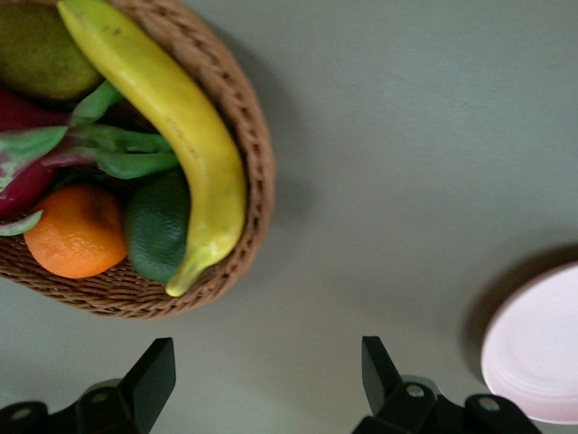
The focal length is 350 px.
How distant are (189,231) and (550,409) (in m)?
0.41

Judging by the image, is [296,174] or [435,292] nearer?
[296,174]

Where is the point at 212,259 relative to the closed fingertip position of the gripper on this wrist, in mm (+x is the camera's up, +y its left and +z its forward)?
(32, 41, 67)

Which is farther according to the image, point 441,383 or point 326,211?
point 441,383

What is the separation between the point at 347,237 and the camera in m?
0.32

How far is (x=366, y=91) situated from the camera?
27.1 cm

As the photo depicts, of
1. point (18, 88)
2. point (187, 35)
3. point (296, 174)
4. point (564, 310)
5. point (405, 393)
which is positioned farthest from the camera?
point (564, 310)

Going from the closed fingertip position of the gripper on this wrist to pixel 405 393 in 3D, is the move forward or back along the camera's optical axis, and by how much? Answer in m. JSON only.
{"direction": "back", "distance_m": 0.059}

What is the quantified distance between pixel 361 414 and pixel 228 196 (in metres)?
0.32

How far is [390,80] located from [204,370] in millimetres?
348

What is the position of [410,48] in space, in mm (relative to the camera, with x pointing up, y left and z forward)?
(126, -89, 258)

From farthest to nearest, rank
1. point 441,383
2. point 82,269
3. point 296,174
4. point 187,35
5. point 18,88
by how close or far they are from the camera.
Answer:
point 441,383 → point 296,174 → point 82,269 → point 18,88 → point 187,35

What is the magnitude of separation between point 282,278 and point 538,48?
277mm

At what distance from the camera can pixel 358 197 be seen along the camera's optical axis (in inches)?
11.98

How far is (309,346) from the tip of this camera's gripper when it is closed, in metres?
0.22

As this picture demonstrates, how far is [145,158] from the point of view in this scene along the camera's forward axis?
0.24 meters

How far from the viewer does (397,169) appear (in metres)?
0.29

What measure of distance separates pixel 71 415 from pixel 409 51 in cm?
28.5

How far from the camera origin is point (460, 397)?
388 millimetres

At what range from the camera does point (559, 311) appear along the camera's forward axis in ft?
1.09

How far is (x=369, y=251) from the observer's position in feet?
1.06

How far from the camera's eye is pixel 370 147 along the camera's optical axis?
287 millimetres

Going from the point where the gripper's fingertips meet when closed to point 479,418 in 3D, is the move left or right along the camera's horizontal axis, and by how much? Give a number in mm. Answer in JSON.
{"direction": "right", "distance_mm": 61}

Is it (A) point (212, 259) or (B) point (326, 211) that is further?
(B) point (326, 211)

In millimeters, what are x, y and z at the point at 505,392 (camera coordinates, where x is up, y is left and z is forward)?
(-179, -220, 356)

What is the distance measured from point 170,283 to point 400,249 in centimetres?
20.5

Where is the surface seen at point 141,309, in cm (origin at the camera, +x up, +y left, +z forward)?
(-7.4, 12.2, 28.2)
